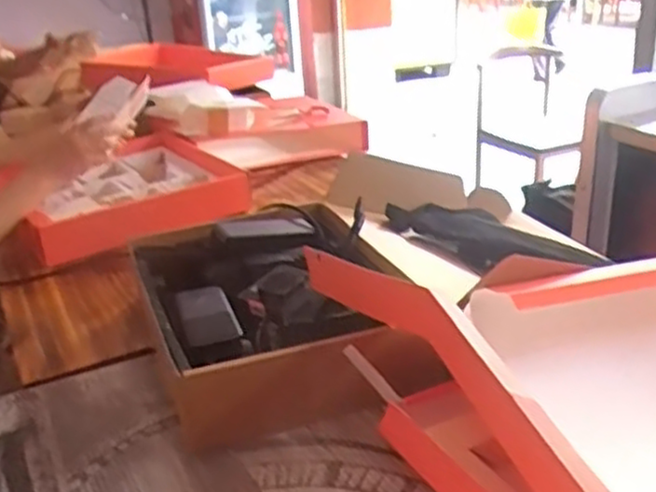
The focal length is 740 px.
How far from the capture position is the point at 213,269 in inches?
34.73

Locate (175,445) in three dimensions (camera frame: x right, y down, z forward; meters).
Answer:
(-0.140, 0.185, 0.694)

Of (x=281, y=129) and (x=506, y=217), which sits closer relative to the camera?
(x=506, y=217)

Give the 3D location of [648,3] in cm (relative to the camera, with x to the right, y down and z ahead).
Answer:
(108.1, -82.0, 245.0)

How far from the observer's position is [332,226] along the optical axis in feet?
3.107

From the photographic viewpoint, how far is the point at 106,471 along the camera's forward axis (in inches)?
25.97

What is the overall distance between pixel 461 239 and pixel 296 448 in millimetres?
397

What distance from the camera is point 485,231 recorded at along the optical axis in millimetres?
981

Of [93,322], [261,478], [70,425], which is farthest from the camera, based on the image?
[93,322]

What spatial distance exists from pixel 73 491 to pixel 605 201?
115.1 centimetres

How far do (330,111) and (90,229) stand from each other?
2.167 ft

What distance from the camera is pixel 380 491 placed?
61.1 centimetres

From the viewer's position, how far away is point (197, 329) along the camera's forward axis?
2.521 feet

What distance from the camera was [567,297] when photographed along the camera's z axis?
26.40 inches

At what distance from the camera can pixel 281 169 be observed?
1503 mm

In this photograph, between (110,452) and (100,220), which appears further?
(100,220)

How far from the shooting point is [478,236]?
96.8cm

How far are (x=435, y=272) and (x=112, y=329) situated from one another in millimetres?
402

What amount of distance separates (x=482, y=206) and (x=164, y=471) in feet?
2.138

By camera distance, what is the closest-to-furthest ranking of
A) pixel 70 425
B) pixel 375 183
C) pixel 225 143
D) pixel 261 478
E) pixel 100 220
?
pixel 261 478 → pixel 70 425 → pixel 375 183 → pixel 100 220 → pixel 225 143

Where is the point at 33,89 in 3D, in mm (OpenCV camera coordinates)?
(-817, -433, 2104)

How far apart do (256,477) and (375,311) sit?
21.1cm
